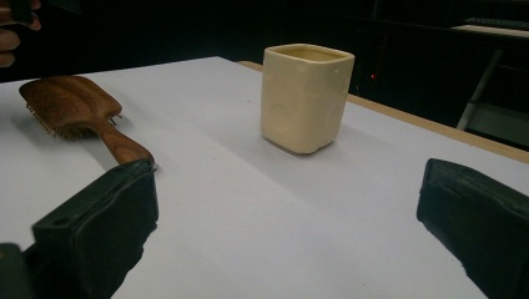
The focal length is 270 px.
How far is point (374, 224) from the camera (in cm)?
23.2
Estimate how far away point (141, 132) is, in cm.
34.7
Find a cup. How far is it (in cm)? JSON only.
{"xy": [307, 70], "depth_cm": 26.3}
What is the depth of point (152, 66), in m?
0.603
